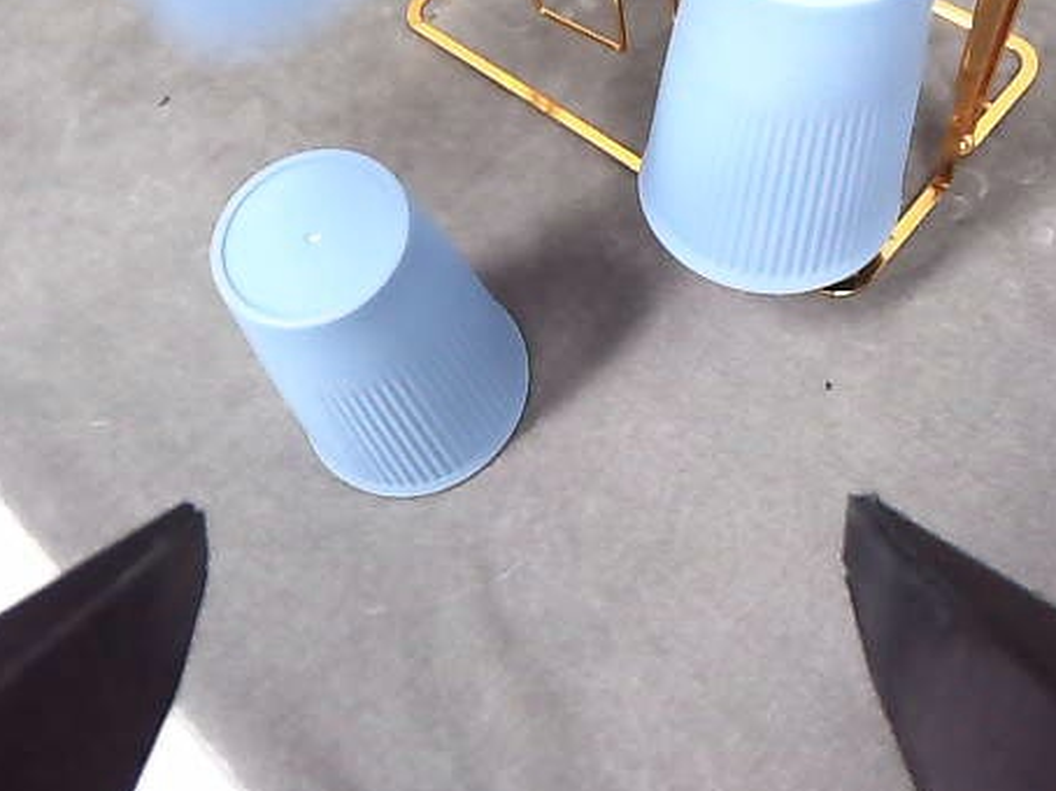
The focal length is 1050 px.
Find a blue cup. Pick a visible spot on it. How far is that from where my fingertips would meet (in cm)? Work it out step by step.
Where the fingertips would meet: pixel (533, 534), depth: about 12.3 cm
Blue cup: pixel (391, 354), depth: about 29.1 cm
Forward = object depth - fingertip depth = 29.1 - 12.3 = 16.8 cm
Right of the fingertips: about -3.8 cm
Down from the fingertips: about -1.0 cm
Straight-line distance = sqrt(forward^2 + right^2 + down^2) = sqrt(16.8^2 + (-3.8)^2 + (-1.0)^2) = 17.3 cm
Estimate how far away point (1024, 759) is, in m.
0.09
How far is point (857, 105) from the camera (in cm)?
25.8
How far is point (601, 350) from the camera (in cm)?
36.9
